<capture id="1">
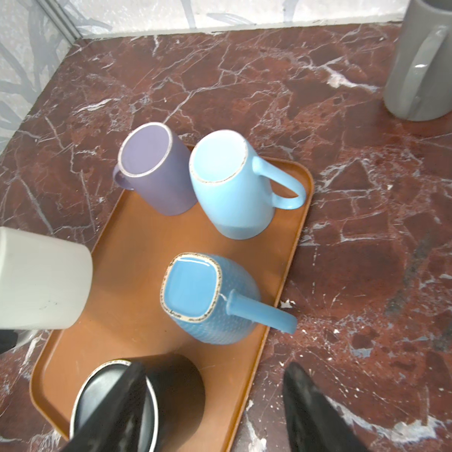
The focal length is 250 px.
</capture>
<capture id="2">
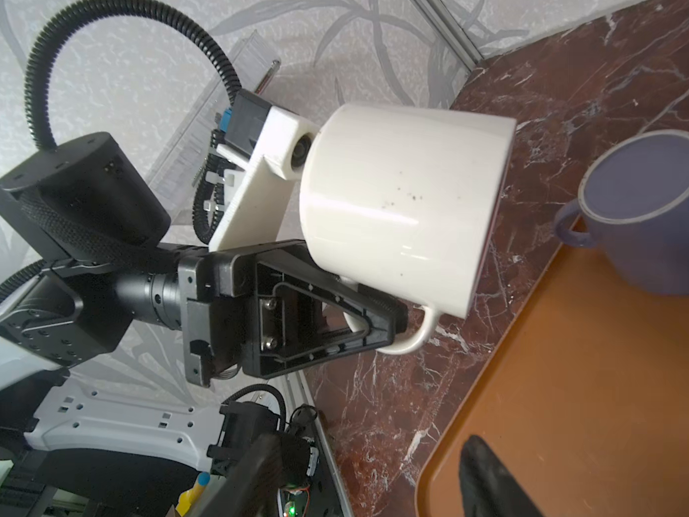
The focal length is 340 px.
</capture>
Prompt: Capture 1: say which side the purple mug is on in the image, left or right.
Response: left

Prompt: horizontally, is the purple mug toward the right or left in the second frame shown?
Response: right

